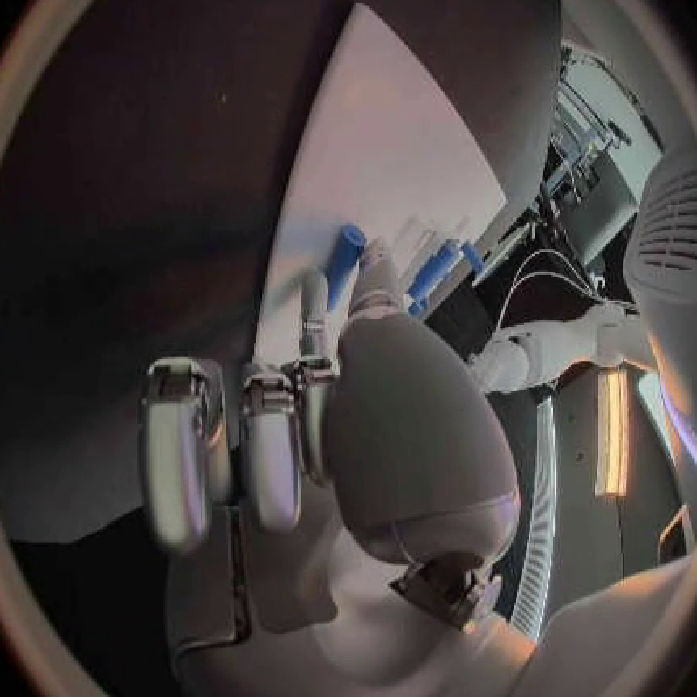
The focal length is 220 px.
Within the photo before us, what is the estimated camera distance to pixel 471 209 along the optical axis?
8.06 inches

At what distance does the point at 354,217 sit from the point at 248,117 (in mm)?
72

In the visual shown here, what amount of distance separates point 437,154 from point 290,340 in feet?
0.493

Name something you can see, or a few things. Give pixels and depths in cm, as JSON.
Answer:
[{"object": "board", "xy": [388, 135], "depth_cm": 7.8}, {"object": "peg", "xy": [343, 256], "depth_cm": 11.8}]

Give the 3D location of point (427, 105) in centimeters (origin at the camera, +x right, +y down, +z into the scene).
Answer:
(3.7, -9.1, 7.3)

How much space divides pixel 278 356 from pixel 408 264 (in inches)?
5.05

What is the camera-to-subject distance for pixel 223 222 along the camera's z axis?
0.224 ft

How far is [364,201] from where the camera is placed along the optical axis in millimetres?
105

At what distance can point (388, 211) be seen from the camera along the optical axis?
0.406 feet

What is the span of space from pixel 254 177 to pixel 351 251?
2.47 inches

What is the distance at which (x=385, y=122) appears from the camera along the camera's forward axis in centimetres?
7.1

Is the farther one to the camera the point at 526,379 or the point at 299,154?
the point at 526,379

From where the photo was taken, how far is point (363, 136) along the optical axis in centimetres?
7.2

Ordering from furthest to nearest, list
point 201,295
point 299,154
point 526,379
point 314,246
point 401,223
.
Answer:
point 526,379 > point 401,223 > point 314,246 > point 201,295 > point 299,154

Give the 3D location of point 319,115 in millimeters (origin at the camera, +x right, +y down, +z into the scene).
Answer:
(-10, -62, 56)

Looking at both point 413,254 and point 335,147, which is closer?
point 335,147

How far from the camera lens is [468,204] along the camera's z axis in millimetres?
188

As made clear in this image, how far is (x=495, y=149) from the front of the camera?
0.442 ft
